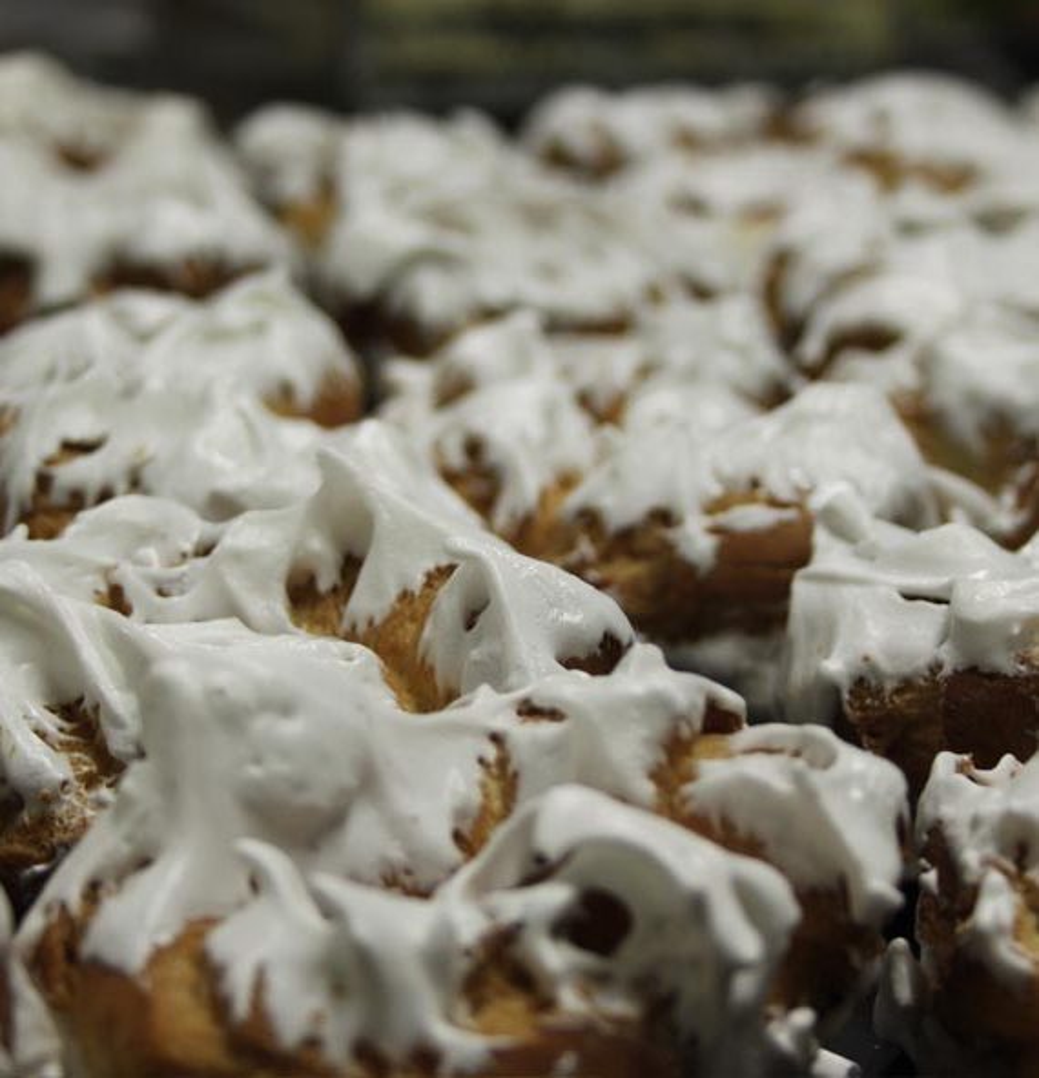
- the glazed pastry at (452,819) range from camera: 283 mm.
